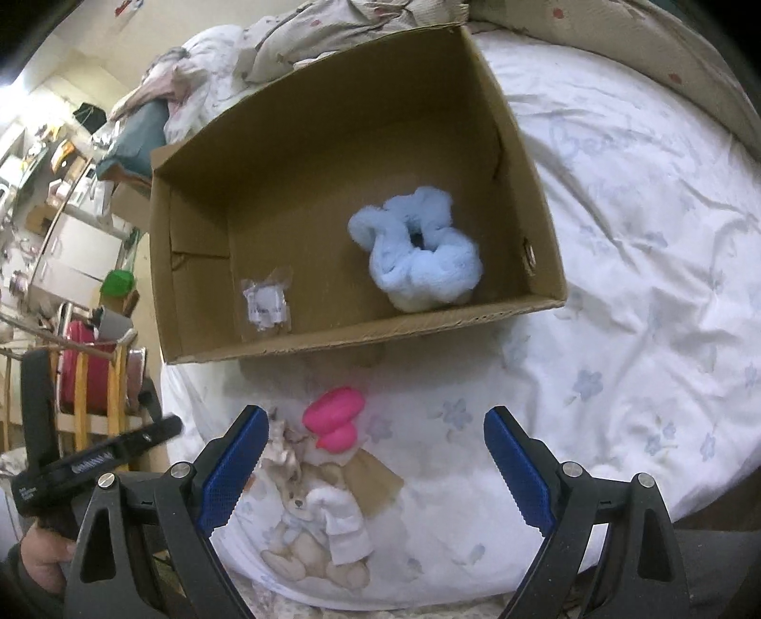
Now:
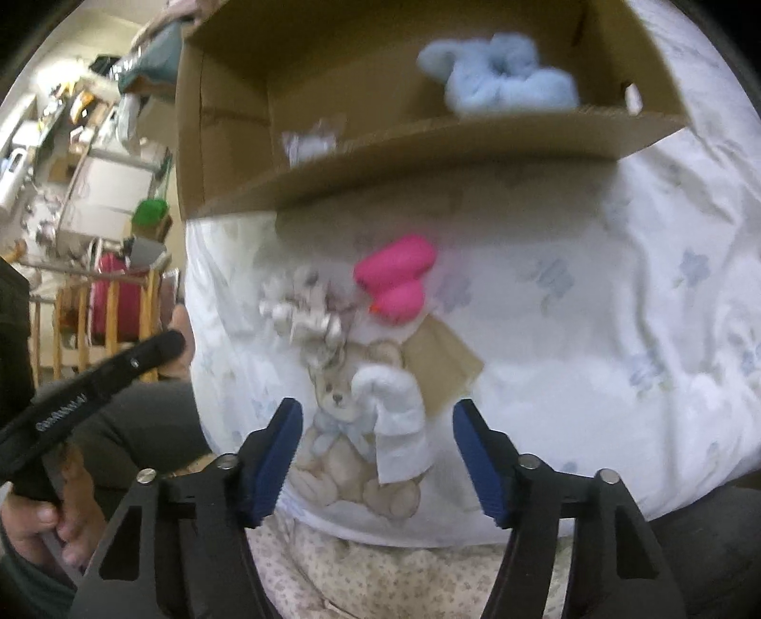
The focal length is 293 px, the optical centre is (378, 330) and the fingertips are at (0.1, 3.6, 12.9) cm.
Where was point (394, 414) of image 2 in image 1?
[339, 518]
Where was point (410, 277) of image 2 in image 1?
[344, 423]
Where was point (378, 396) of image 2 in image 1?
[326, 508]
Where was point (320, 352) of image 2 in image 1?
[282, 472]
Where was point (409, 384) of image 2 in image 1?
[348, 499]
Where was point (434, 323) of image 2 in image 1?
[364, 455]
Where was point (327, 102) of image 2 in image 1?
[277, 248]
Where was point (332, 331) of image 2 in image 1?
[289, 462]
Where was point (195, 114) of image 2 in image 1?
[167, 256]
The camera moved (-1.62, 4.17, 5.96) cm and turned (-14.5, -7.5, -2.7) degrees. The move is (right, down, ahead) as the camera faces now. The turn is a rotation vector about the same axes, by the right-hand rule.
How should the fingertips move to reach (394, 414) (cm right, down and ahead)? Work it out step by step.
Match in image 1: (339, 518)
Lens distortion: too large to triangulate
Estimated depth ≈ 14.4 cm
Right of the camera = (x - centre x) · depth / focal length = (394 - 378) · 14.4 / 293 = 0.8 cm
Down from the camera = (y - centre y) · depth / focal length = (414 - 330) · 14.4 / 293 = 4.1 cm
From the fingertips = (right, down, depth) - fingertips = (0.8, 4.1, 14.4) - (0.1, 3.6, 12.9) = (0.7, 0.5, 1.5) cm
Between the fingers? maybe
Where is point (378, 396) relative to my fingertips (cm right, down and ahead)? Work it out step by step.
Match in image 1: (326, 508)
Lens distortion: too large to triangulate
Estimated depth ≈ 14.3 cm
Right of the camera = (x - centre x) · depth / focal length = (378 - 378) · 14.3 / 293 = 0.0 cm
Down from the camera = (y - centre y) · depth / focal length = (396 - 330) · 14.3 / 293 = 3.2 cm
From the fingertips = (right, down, depth) - fingertips = (0.0, 3.2, 14.3) - (0.1, 3.6, 12.9) = (-0.1, -0.4, 1.4) cm
Between the fingers? maybe
